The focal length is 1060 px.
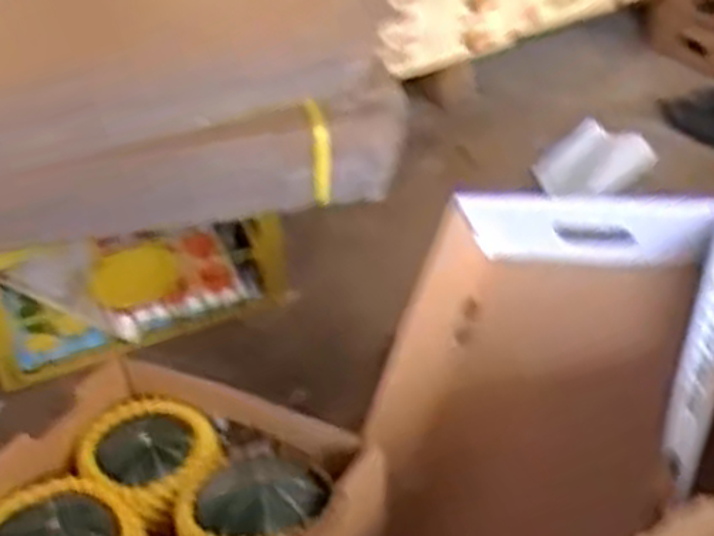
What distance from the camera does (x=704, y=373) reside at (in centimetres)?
87.8

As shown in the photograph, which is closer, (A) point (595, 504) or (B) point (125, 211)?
(A) point (595, 504)

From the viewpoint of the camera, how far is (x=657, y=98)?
6.176 ft

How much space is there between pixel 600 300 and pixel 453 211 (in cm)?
16.4

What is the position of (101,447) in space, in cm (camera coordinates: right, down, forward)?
(-20.1, 14.1, 81.0)

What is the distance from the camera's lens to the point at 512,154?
1.873 metres

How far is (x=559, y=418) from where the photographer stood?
1050 mm

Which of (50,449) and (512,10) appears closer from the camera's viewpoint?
(50,449)

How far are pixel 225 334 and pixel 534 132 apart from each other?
2.363 feet

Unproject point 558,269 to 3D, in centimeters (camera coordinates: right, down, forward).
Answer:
(19.1, 0.3, 104.9)

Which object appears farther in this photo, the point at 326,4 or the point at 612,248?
the point at 326,4

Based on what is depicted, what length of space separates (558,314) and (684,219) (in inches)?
6.55

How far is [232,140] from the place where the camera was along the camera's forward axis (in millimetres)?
1223

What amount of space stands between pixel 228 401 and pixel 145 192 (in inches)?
17.01

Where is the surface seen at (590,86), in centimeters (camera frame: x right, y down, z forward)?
(38.9, -30.4, 187.7)

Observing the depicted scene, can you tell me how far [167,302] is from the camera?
142.6cm

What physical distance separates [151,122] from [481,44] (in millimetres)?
862

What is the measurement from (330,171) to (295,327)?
25.8 cm

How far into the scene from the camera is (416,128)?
1.855 meters

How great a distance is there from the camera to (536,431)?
3.461 feet

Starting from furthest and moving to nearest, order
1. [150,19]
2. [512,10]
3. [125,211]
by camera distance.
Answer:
[512,10]
[150,19]
[125,211]

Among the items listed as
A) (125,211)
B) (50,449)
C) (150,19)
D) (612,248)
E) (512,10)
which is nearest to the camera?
(50,449)

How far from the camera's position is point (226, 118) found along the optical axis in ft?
3.999
